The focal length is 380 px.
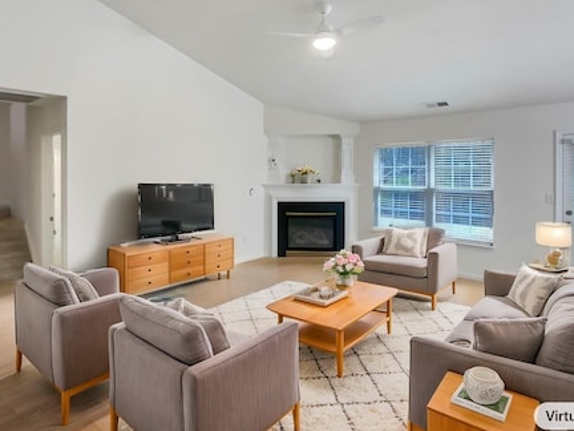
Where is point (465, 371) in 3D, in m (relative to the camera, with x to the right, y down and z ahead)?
(0.87, 0.76, 2.02)

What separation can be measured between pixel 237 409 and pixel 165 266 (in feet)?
10.2

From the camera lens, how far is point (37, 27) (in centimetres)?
375

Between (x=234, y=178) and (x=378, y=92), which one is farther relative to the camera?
(x=234, y=178)

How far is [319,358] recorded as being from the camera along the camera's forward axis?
10.6 ft

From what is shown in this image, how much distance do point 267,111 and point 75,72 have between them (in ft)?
10.5

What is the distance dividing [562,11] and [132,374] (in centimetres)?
414

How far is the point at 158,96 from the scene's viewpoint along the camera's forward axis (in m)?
4.96

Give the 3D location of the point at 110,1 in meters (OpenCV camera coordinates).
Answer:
(-2.07, -2.50, 4.14)

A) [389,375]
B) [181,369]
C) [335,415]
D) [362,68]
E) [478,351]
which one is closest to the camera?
[181,369]

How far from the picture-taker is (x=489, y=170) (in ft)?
18.7

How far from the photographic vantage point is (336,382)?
9.47ft

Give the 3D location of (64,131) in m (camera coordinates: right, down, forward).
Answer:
(-2.57, -0.98, 4.16)

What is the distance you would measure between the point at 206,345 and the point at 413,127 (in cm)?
536

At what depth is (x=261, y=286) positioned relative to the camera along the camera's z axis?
16.9 feet

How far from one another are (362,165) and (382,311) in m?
3.51

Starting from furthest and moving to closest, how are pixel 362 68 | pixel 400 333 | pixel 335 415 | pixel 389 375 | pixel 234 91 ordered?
1. pixel 234 91
2. pixel 362 68
3. pixel 400 333
4. pixel 389 375
5. pixel 335 415

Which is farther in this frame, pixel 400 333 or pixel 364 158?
pixel 364 158

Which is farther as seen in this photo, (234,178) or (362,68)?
(234,178)

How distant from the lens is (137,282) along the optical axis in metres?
4.41

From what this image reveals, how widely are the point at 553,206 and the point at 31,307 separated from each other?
19.1ft

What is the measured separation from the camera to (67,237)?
4.26 metres

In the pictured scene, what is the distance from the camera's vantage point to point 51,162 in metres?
4.94
